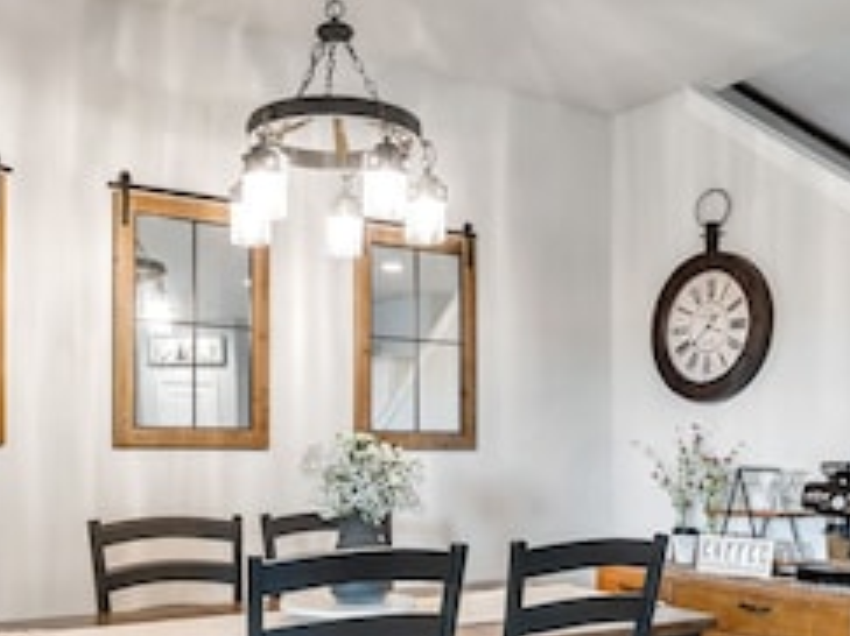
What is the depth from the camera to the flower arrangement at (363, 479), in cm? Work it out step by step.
Edges: (305, 467), (423, 467)
True size across the view ≈ 29.3 cm
Apparent size = 423 - 305 = 118 px
Focal length ≈ 1090 px
Depth = focal length * true size / apparent size = 1090 * 29.3 / 118 = 270.7 cm
